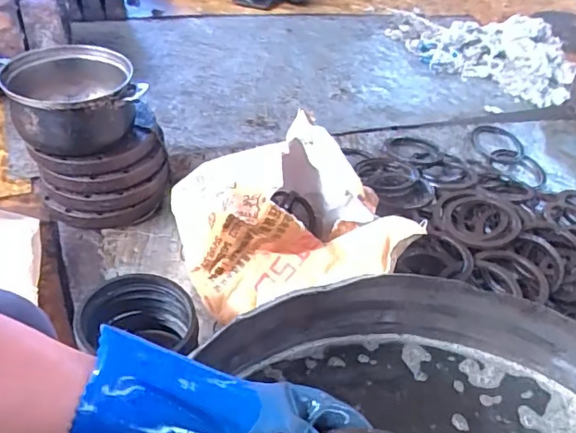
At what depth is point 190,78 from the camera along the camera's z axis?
4.769ft

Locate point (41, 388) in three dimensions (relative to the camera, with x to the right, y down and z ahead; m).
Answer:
(-0.147, 0.102, 0.317)

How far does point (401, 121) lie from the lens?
1.340 metres

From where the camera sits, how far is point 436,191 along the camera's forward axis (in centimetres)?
106.8

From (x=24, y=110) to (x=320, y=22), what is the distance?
107.2 cm

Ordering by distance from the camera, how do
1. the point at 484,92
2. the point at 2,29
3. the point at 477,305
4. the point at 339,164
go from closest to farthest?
the point at 477,305, the point at 339,164, the point at 2,29, the point at 484,92

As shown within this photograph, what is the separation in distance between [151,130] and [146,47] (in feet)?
2.348

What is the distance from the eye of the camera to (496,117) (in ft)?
4.437

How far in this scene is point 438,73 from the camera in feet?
4.807

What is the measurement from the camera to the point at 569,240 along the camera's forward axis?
968mm

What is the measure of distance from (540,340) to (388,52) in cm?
122.2

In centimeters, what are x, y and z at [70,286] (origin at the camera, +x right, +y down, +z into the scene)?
(-36.5, 11.7, 89.1)

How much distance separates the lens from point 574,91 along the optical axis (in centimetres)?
136.2

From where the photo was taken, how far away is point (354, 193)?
0.866 metres

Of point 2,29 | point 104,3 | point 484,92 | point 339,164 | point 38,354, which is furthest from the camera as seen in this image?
point 104,3

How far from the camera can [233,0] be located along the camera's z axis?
1856 mm

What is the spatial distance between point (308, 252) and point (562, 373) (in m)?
0.388

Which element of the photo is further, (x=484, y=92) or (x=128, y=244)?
(x=484, y=92)

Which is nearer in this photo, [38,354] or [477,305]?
[38,354]

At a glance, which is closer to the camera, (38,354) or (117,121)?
(38,354)

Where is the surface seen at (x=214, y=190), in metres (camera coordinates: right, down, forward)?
(-0.131, -0.047, 0.936)

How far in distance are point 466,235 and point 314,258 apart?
1.115 feet

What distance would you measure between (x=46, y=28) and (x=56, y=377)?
112.6cm
